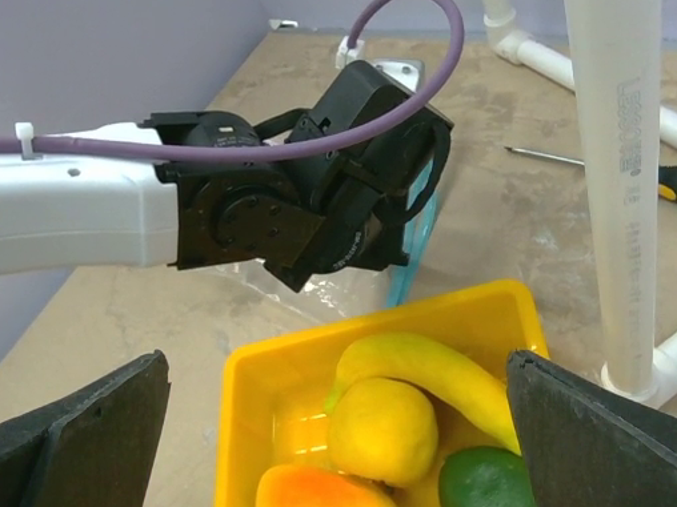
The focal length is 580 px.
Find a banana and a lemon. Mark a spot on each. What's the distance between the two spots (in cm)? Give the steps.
Banana: at (401, 357), depth ~ 40.4 cm
Lemon: at (381, 438), depth ~ 37.8 cm
Offset across the image ~ 5.1 cm
Depth offset = 40.4 - 37.8 = 2.6 cm
Straight-line distance = sqrt(offset across the image**2 + depth offset**2) = sqrt(5.1**2 + 2.6**2) = 5.7 cm
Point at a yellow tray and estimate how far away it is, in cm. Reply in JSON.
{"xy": [480, 318], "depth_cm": 43.1}
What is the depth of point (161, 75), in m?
0.796
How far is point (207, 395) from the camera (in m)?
0.543
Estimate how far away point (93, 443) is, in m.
0.100
